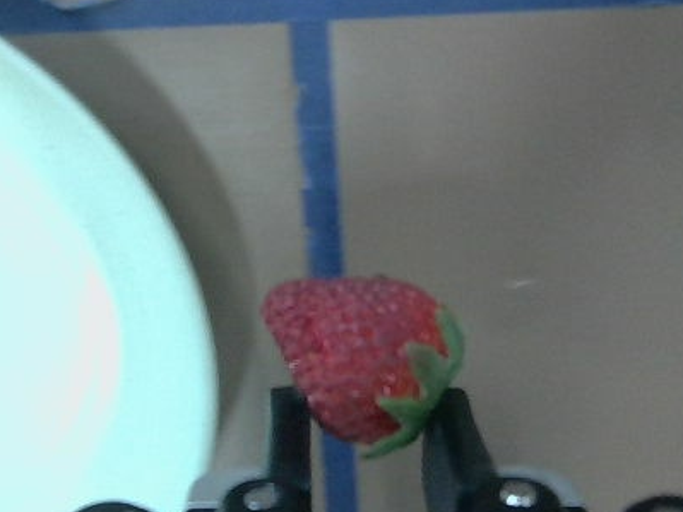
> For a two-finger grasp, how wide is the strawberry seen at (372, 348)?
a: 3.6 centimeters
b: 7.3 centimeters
a
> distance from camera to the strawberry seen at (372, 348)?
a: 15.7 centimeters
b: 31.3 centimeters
a
